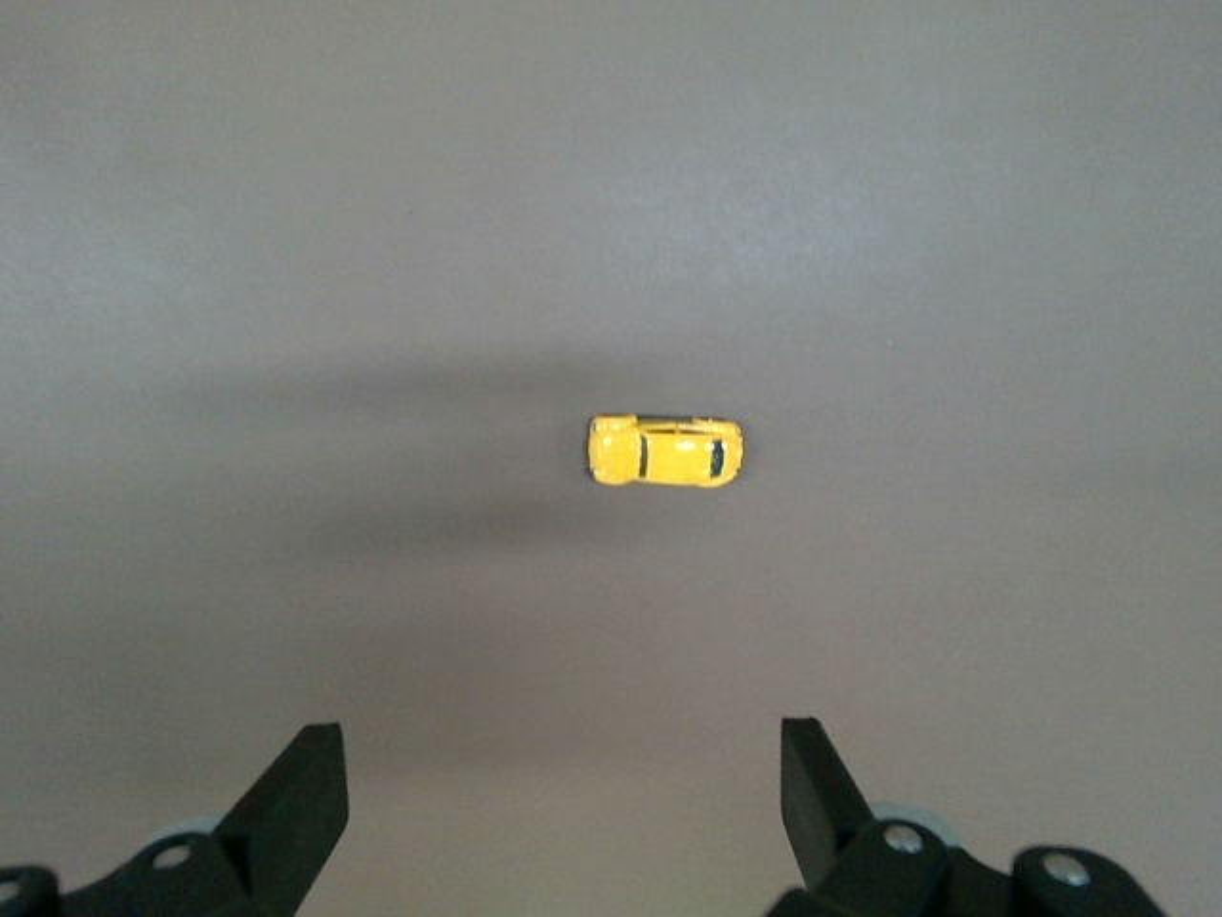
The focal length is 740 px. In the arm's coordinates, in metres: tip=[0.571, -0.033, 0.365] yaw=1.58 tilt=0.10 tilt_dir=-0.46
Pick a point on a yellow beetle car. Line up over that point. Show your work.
Yellow beetle car: at (652, 449)
Going straight down, the gripper lands at: (618, 442)
Gap right in the picture: about 0.023 m
Gap up in the picture: about -0.004 m
Picture right, in the arm's axes = (cos(yaw), sin(yaw)) = (cos(1.58), sin(1.58)) = (-0.009, 1.000)
Picture up, in the arm's axes = (-sin(yaw), cos(yaw)) = (-1.000, -0.009)
Move = gap right * picture right + gap up * picture up = 0.023 * (-0.009, 1.000) + (-0.004) * (-1.000, -0.009) = (0.004, 0.023) m
New position = tip + move = (0.571, -0.033) + (0.004, 0.023) = (0.575, -0.010) m
Distance to move = sqrt(0.004^2 + 0.023^2) = 0.023 m
Lined up already (within 0.02 m)? 0.023 >= 0.02, so no
